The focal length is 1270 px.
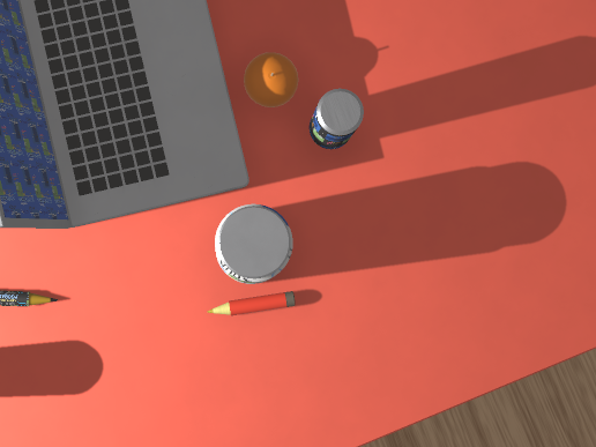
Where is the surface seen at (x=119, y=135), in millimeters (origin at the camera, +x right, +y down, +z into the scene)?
(-215, -106, 1533)

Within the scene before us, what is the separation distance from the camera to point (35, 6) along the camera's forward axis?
1537 millimetres

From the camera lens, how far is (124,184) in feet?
5.020

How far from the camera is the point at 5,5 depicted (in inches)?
58.39

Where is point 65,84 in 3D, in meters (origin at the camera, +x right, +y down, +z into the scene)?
(-0.281, -0.167, 1.533)

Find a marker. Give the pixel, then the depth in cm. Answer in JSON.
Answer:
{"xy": [255, 304], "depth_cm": 152.3}

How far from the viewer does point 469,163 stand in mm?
1569

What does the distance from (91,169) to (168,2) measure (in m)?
0.223

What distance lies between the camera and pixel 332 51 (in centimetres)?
156.8

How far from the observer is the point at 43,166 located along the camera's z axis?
1476 millimetres

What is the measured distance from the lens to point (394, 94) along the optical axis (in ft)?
5.147

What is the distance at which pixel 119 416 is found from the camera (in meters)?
1.523
